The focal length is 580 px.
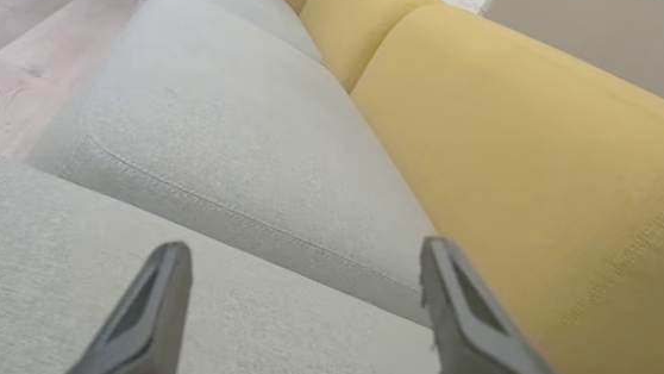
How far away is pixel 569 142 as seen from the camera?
0.820 metres

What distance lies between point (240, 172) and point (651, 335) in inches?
20.79

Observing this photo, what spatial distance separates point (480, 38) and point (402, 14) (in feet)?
1.648

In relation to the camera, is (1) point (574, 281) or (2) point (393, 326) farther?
(1) point (574, 281)

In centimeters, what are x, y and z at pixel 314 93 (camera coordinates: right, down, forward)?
(-3.5, -18.4, 115.8)

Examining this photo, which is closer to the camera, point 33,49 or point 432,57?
point 432,57

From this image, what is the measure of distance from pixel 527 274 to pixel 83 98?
591 mm

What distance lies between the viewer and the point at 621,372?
733 millimetres

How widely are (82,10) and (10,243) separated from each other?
2.058m

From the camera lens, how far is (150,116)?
0.644m

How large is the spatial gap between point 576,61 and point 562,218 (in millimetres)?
370

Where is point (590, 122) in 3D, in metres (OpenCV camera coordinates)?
(0.353, -0.088, 0.818)

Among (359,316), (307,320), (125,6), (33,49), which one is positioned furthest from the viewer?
(125,6)

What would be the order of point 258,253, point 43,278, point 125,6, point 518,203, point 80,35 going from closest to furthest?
1. point 43,278
2. point 258,253
3. point 518,203
4. point 80,35
5. point 125,6

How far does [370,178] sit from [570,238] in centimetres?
28.5

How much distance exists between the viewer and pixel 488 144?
0.975 m

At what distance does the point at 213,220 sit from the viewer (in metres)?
0.594

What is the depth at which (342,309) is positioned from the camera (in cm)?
47.0

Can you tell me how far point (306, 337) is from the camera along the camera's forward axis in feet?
1.275

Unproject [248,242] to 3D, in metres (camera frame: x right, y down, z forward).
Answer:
(-0.089, 0.059, 0.610)

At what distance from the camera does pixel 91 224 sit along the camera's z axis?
376 millimetres

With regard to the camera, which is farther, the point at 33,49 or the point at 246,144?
the point at 33,49

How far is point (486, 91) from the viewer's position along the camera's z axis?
1.064m
